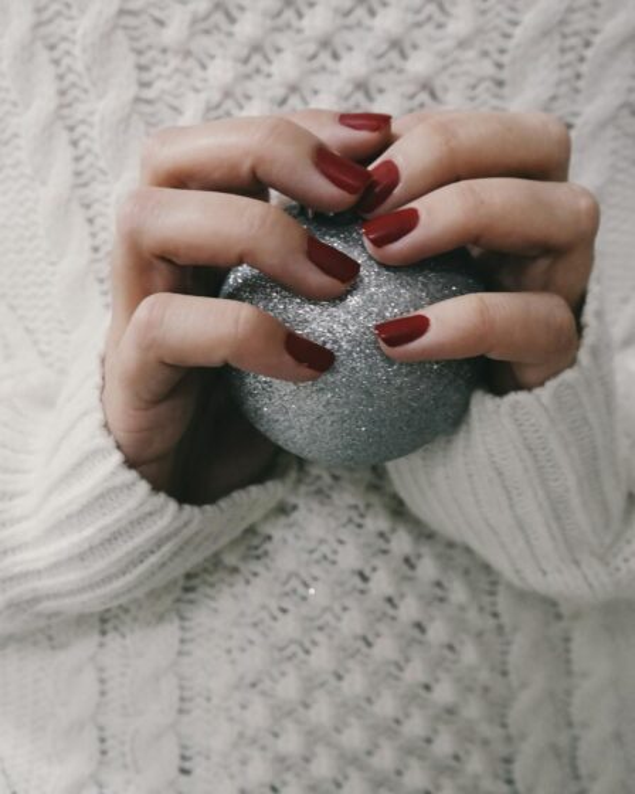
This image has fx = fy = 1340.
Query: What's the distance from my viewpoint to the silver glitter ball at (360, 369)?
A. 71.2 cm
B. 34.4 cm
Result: B
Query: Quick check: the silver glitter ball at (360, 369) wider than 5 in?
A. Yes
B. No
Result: B
